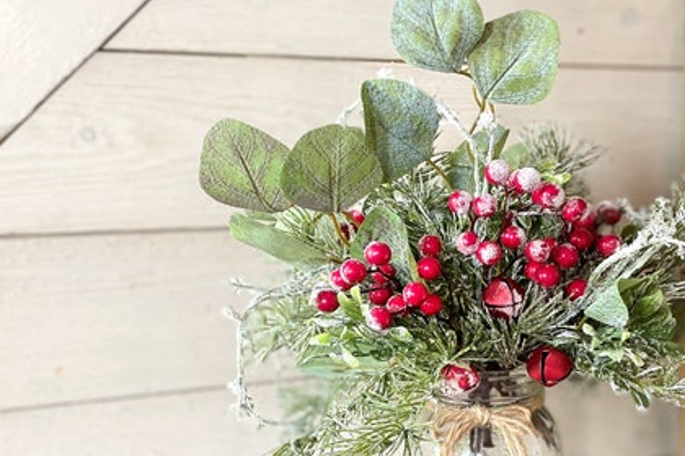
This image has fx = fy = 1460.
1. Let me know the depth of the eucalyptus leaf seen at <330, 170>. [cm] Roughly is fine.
Somewhere near 85 centimetres.
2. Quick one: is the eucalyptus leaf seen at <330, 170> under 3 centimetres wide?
no
